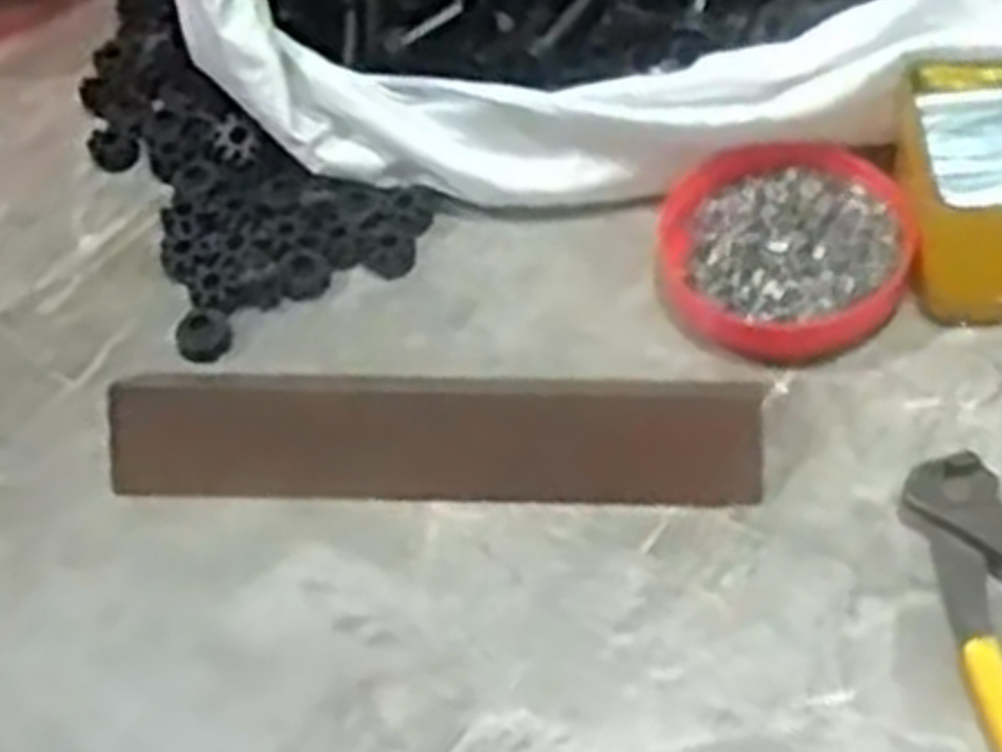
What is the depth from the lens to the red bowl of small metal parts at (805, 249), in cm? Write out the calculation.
Opposite edges: (654, 252), (916, 252)
True size across the view ≈ 9.5 cm
Apparent size = 916 - 654 = 262 px
Focal length ≈ 1630 px
Depth = focal length * true size / apparent size = 1630 * 9.5 / 262 = 59.1 cm
